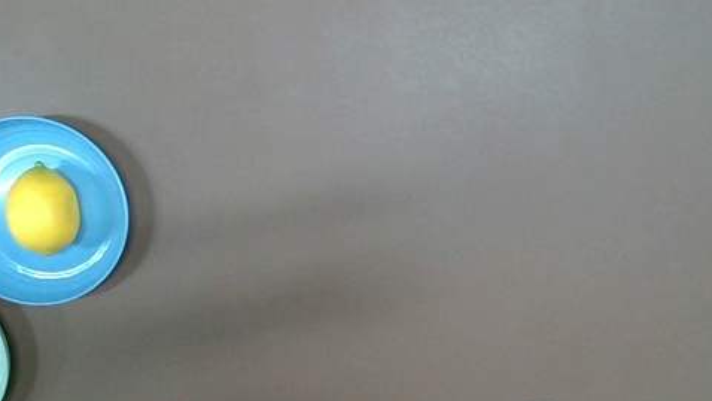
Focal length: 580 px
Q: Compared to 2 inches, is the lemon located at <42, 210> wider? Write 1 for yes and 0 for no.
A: 1
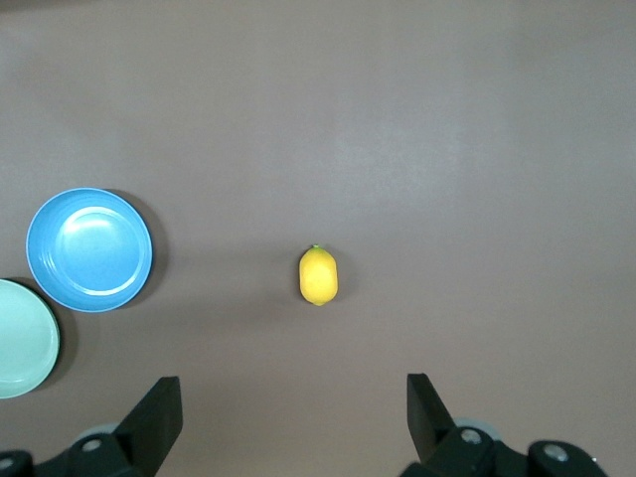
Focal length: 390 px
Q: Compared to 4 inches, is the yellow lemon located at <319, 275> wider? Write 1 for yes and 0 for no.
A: 0
